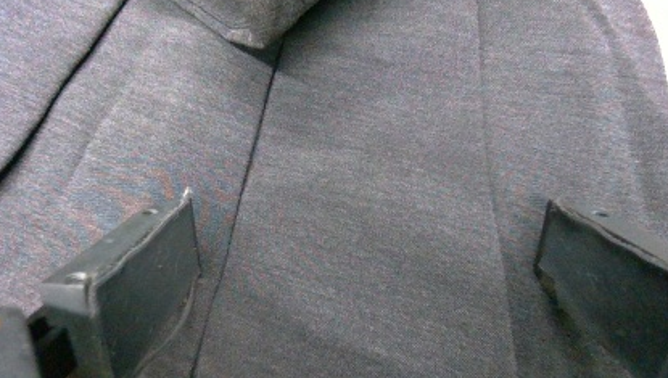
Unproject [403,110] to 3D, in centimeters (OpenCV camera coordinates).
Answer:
(2.4, -2.7, 12.0)

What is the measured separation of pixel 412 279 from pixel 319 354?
3.0 centimetres

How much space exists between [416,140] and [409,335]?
0.192 feet

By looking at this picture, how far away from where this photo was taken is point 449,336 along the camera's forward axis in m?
0.084

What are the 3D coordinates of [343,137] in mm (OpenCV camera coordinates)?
(3, -17, 115)

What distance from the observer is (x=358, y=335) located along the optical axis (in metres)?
0.085

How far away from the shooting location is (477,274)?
9.1cm

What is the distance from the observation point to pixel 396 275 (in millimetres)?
91

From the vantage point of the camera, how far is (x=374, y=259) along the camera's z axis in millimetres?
94

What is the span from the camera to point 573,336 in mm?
85

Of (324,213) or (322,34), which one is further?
(322,34)

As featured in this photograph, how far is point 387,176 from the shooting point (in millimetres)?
105

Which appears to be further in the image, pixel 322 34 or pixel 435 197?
pixel 322 34

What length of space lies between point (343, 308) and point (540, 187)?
6.5 centimetres

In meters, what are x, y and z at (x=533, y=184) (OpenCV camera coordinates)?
(0.057, -0.001, 0.099)

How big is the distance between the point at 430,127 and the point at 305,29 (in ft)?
0.225

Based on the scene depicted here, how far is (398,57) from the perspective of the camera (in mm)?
132

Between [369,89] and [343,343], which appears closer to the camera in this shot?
[343,343]

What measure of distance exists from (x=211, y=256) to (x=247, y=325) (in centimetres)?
2.1

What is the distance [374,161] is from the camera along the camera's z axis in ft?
0.355

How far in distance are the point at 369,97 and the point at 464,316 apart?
0.077 metres
